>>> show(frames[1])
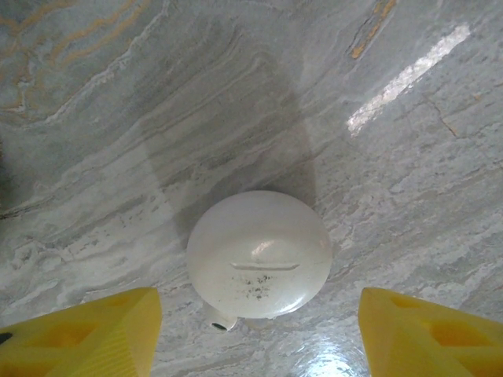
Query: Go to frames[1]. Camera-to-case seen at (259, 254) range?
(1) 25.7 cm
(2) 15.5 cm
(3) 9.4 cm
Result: 3
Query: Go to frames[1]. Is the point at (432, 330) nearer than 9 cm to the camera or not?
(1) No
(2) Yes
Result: 2
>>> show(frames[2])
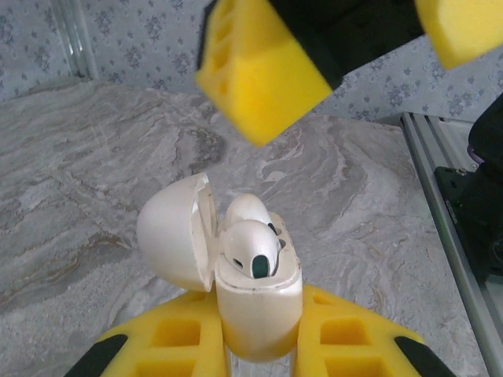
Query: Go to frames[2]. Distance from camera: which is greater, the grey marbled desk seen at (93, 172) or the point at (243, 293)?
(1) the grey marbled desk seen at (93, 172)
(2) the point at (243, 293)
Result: 1
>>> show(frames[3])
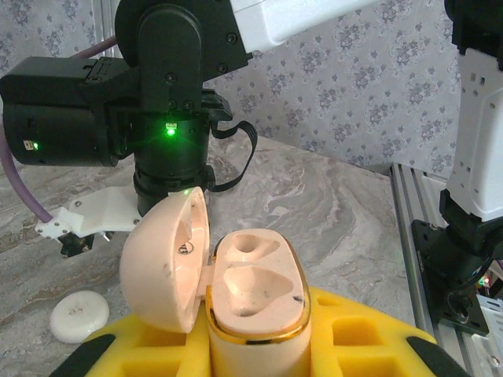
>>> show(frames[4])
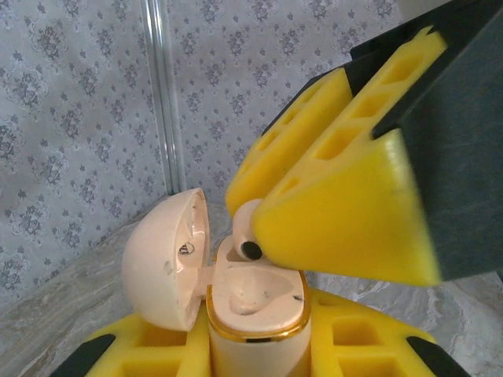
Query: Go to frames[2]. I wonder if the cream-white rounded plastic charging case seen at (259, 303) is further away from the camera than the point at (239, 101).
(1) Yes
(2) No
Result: 2
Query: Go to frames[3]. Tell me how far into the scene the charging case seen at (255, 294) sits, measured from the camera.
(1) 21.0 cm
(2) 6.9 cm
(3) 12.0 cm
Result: 2
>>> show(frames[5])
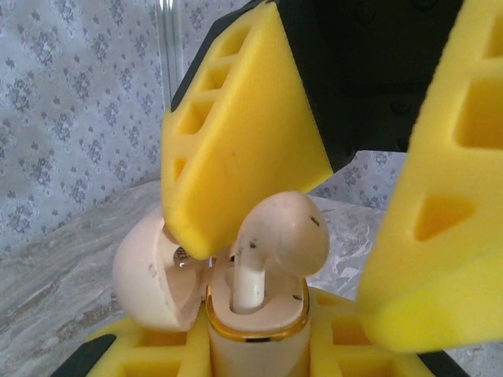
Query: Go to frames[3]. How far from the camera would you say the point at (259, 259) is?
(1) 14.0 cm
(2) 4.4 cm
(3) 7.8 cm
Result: 3
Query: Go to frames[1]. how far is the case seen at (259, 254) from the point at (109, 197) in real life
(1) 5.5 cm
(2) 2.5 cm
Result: 1
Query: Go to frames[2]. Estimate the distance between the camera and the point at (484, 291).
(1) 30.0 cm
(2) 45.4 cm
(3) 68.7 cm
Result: 1
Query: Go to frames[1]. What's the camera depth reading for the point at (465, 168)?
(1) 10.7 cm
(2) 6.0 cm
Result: 1
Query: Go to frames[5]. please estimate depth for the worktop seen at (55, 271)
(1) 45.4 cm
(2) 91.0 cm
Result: 1
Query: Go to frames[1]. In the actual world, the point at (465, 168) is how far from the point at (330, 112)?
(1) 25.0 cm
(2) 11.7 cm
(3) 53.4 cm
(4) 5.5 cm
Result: 4
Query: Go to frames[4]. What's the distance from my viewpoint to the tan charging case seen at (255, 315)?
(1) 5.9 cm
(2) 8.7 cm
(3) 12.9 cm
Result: 1
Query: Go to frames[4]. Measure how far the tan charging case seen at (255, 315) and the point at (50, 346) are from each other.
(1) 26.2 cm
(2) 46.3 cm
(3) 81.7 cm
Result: 2
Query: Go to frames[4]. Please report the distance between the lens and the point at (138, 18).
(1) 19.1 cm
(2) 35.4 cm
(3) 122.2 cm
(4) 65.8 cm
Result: 4
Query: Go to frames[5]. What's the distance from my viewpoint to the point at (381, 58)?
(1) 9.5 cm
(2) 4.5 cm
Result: 1
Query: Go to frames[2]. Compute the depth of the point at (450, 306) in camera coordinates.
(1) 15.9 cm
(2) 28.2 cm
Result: 2
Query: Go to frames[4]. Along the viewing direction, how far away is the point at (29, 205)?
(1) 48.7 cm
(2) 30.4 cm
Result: 1
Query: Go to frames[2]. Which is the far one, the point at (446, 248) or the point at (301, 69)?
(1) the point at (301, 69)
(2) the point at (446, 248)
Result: 2
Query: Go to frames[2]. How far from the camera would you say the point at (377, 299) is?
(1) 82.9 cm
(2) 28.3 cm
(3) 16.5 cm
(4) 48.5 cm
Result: 2
